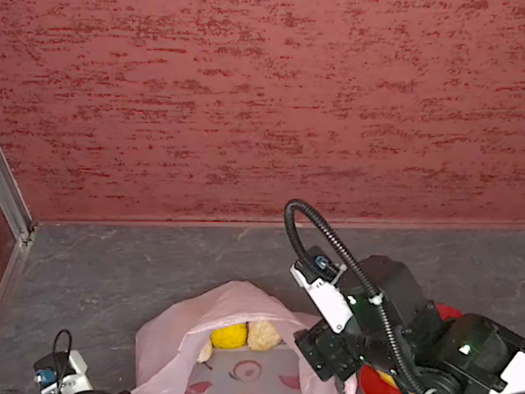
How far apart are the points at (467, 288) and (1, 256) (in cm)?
93.4
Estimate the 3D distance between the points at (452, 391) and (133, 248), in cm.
84.6
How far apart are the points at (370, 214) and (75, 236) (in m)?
0.617
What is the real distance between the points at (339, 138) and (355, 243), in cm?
22.9
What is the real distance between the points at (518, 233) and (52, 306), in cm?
94.5
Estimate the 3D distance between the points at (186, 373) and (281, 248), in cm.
46.1
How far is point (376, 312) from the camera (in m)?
0.532
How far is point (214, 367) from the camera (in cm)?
101.4
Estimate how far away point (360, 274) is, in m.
0.521
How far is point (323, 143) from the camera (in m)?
1.107
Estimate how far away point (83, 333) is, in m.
1.072
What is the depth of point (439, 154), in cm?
113.0
